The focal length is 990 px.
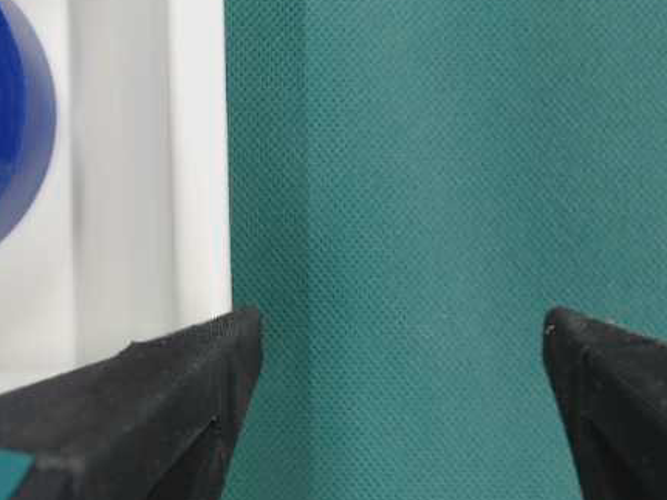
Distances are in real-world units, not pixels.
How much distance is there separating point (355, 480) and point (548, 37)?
10.8cm

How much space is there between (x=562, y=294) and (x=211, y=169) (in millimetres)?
85

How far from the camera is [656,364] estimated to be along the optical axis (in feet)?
0.41

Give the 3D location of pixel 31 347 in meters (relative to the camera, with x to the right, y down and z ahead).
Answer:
(-0.068, 0.022, 0.225)

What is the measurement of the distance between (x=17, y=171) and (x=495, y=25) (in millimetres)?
109

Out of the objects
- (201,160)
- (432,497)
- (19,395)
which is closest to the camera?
(19,395)

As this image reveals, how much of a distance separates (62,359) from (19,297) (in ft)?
0.06

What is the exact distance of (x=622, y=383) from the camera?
0.12 m

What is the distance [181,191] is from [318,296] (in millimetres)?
51

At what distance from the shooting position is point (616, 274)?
0.715 ft

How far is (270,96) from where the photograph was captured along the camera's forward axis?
0.736ft

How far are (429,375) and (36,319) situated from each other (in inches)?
3.54

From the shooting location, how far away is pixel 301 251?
0.730 feet

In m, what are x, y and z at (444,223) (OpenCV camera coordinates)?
(0.025, -0.006, 0.221)

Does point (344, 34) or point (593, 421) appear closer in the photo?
point (593, 421)

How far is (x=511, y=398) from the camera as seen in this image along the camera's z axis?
0.22 metres

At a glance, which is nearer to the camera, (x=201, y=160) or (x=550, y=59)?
(x=201, y=160)

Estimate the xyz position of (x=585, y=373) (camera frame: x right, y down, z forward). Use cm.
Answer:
(3.5, 1.7, 13.5)

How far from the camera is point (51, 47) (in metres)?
0.23

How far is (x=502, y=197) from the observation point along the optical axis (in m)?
0.22

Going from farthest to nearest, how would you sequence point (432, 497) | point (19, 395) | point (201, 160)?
point (432, 497)
point (201, 160)
point (19, 395)

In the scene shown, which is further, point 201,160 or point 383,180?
point 383,180

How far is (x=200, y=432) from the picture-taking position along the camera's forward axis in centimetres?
13.3
